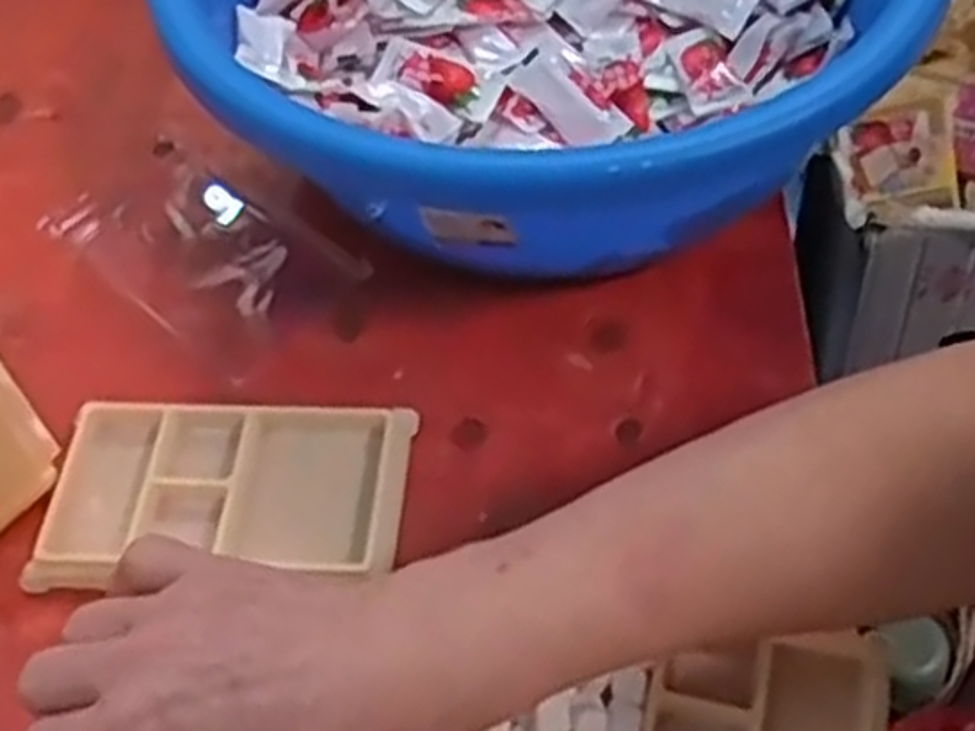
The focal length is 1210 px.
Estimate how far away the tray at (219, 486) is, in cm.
46.4
